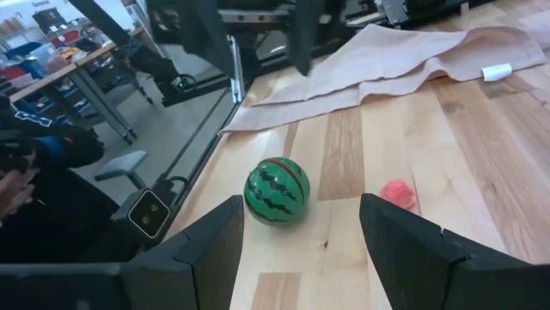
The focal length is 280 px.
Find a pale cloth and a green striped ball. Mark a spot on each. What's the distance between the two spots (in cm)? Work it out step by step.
Pale cloth: at (388, 59), depth ≈ 43.3 cm
Green striped ball: at (276, 194), depth ≈ 23.6 cm
Difference across the image ≈ 25.4 cm
Depth difference = 43.3 - 23.6 = 19.7 cm
Distance = √(difference across the image² + depth difference²) = √(25.4² + 19.7²) = 32.1 cm
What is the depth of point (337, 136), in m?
0.345
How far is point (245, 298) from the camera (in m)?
0.225
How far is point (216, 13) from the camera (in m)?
0.218
